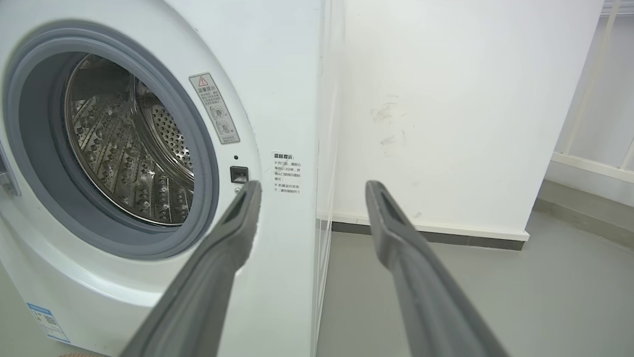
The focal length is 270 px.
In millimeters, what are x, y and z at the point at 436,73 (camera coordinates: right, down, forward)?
(354, -310, 781)

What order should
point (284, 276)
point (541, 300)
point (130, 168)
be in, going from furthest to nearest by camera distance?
point (541, 300) > point (130, 168) > point (284, 276)

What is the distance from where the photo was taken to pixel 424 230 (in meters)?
0.99

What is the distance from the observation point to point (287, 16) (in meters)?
0.24

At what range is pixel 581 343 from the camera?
0.64m

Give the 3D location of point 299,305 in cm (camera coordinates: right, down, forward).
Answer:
(-2.6, 18.6, 38.9)

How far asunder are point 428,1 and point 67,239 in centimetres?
98.8

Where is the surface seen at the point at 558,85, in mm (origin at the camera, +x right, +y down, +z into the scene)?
(683, -262, 734)

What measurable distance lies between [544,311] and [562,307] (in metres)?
0.07

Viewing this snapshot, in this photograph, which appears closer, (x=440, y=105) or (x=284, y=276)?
(x=284, y=276)

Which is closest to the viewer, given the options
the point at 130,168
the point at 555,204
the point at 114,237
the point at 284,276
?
the point at 284,276

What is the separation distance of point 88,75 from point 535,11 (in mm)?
1079

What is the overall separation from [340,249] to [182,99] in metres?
0.79

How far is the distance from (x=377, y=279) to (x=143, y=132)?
813 mm

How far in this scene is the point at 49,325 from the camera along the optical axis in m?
0.54

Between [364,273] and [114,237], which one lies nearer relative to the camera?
[114,237]

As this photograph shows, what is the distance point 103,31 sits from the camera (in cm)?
28.4

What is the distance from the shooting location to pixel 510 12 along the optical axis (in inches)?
27.02

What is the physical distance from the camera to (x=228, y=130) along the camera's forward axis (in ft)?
1.03

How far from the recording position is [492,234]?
3.120 ft

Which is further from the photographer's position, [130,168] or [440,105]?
[440,105]

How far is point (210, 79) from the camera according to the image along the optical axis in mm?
290

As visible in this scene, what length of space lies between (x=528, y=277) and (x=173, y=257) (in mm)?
1026
